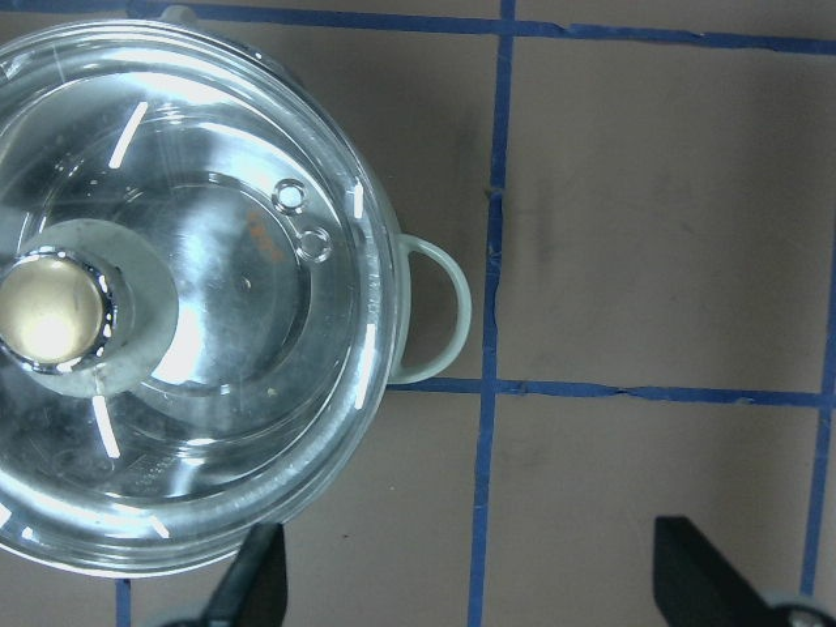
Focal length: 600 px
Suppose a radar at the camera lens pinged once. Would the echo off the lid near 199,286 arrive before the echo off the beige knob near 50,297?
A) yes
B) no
B)
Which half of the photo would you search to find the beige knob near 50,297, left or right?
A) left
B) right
A)
